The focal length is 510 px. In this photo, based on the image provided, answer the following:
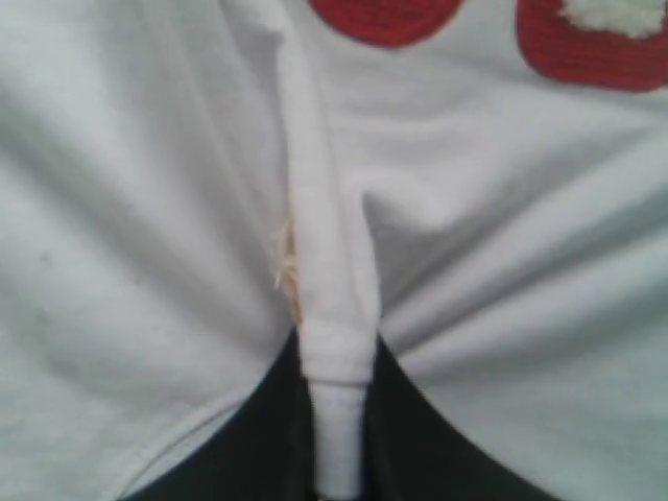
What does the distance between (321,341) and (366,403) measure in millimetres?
23

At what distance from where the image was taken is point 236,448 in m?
0.070

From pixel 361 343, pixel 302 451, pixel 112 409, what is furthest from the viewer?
pixel 112 409

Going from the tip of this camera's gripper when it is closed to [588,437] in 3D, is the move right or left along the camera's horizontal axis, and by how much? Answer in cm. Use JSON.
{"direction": "right", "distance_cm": 6.7}

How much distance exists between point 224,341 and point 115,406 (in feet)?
0.098

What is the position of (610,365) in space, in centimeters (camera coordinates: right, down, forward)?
(7.5, 3.7, 14.0)

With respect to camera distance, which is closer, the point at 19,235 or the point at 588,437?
the point at 19,235

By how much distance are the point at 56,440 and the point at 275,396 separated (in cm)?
7.1

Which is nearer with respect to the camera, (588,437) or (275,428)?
(275,428)

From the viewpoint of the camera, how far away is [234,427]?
3.01 inches

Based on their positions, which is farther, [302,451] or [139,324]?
[139,324]

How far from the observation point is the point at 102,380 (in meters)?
0.123

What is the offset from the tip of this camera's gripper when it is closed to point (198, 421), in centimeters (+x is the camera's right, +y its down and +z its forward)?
(-3.4, 1.5, 0.5)

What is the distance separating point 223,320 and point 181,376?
16 mm

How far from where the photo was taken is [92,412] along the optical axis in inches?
4.87

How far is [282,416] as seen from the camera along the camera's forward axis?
0.258 feet

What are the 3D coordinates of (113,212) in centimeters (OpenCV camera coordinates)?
(-5.0, -0.3, 11.9)

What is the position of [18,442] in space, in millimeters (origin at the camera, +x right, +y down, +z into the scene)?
(-74, 50, 122)

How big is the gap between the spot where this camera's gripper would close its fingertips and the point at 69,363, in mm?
63

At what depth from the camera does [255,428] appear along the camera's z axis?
7.5 cm

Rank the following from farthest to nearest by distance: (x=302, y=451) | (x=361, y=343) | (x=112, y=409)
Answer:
(x=112, y=409) → (x=361, y=343) → (x=302, y=451)

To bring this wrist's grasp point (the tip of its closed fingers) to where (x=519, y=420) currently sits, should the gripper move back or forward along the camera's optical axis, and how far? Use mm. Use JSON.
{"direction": "forward", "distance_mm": 20}

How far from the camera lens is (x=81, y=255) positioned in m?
0.119

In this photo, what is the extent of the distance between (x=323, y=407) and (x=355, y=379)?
0.010 m

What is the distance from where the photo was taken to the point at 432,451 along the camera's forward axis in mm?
70

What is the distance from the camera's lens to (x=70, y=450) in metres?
0.123
